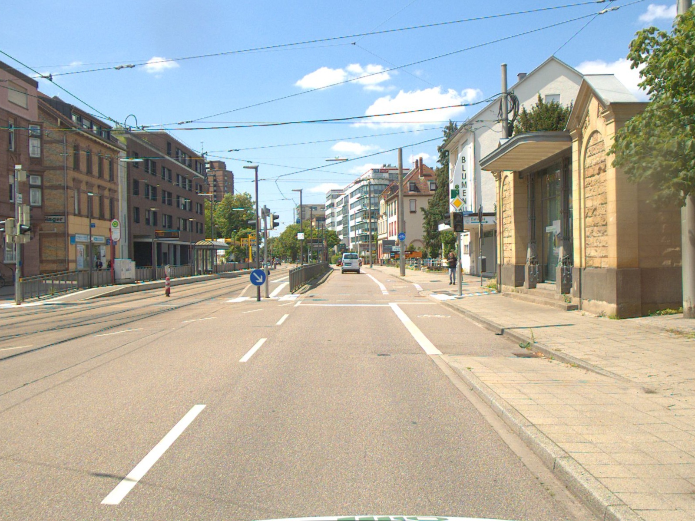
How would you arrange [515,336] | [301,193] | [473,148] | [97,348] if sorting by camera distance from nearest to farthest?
[97,348] → [515,336] → [301,193] → [473,148]

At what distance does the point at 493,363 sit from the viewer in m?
10.3

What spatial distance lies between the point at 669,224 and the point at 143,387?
11.9 m

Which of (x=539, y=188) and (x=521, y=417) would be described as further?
(x=539, y=188)

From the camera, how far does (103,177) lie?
222 feet

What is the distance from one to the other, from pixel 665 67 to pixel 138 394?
25.7 ft

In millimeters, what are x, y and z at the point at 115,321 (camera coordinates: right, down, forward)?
(-6464, 1620, 19640)

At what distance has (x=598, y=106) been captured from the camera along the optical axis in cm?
1640

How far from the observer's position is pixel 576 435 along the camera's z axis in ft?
19.0

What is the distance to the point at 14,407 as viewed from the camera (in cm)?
754

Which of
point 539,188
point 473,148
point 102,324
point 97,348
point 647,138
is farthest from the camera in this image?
point 473,148

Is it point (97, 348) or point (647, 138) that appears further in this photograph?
point (97, 348)

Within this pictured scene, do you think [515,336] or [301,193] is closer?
[515,336]

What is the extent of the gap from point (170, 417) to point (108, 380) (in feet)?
8.75

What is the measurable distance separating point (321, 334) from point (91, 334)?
5.41m

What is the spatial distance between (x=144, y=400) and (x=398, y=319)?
11282 millimetres

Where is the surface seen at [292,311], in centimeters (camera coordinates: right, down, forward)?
(-166, 147, 2117)

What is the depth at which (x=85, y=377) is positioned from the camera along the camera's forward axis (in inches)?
370

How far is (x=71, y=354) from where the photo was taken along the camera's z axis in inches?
477

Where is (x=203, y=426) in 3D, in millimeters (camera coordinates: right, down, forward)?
(-1326, 1458, 6477)

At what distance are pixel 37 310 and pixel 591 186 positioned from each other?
1914cm

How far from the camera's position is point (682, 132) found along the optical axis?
33.0ft

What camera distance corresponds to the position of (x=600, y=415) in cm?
646
